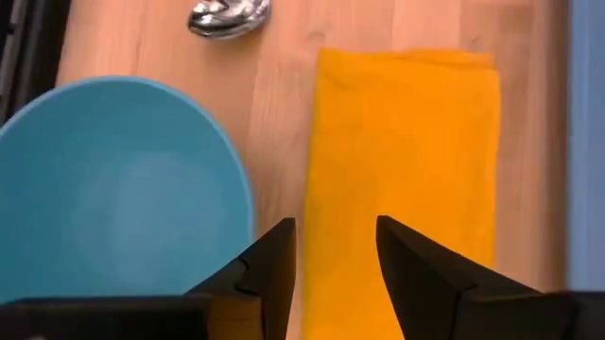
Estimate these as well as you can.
**Question:** How far is the blue bowl at (114, 190) laterally from where the fingertips are?
**Answer:** 133 mm left.

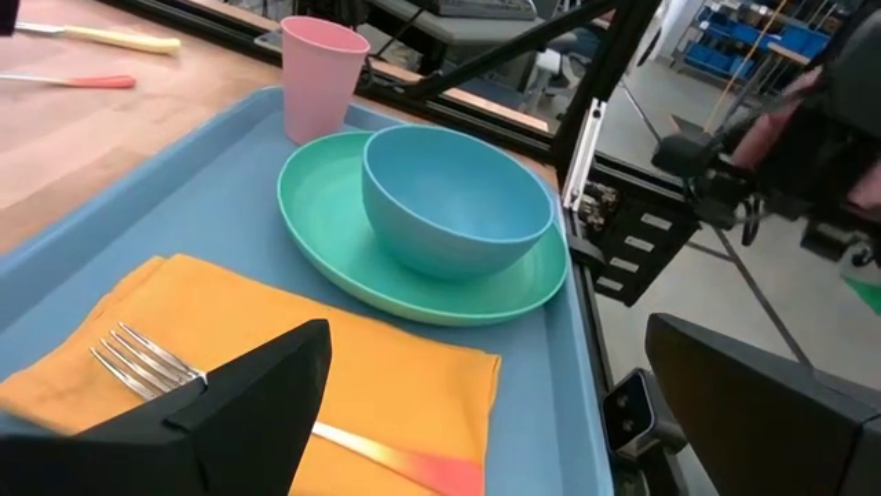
**Question:** How far is the napkin at (344, 360) laterally from where the fingertips are?
**Answer:** 72 mm left.

